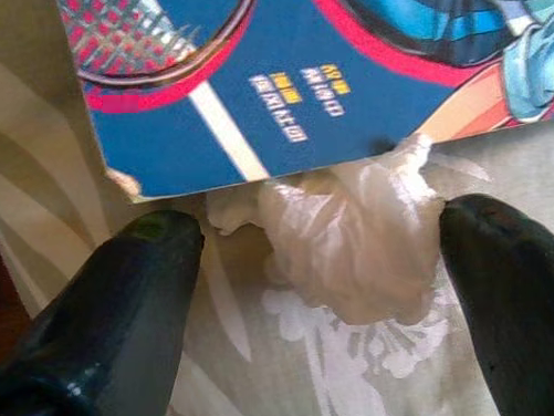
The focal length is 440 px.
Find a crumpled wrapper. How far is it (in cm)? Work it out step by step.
Location: (348, 249)
Edges: (318, 171), (361, 324)
Size in the image = sqrt((361 - 318)^2 + (324 - 171)^2) = 159 px
Real size ≈ 3.6 cm
Distance = focal length * real size / size in the image = 440 * 3.6 / 159 = 10.0 cm
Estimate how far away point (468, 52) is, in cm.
9.8
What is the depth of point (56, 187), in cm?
10.2
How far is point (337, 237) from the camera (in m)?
0.094
